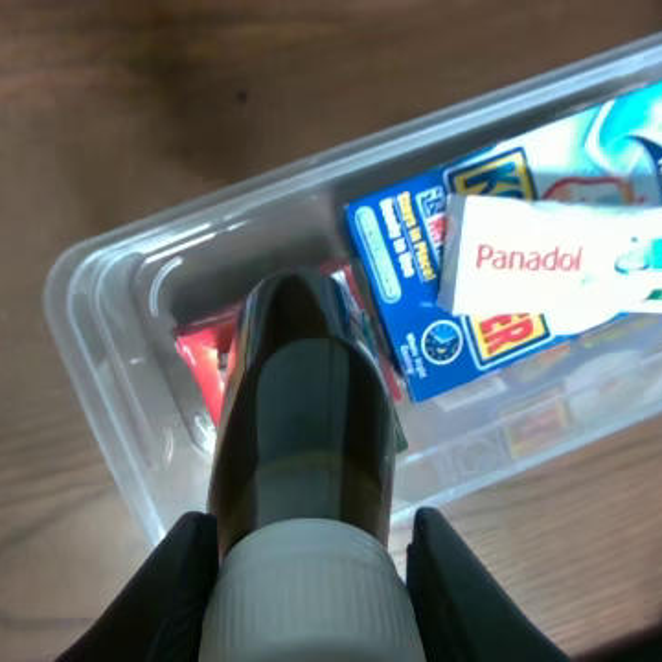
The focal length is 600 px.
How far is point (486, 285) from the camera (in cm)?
25.3
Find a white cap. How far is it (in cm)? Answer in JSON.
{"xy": [309, 604], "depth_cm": 7.0}
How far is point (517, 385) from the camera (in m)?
0.31
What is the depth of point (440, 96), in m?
0.29
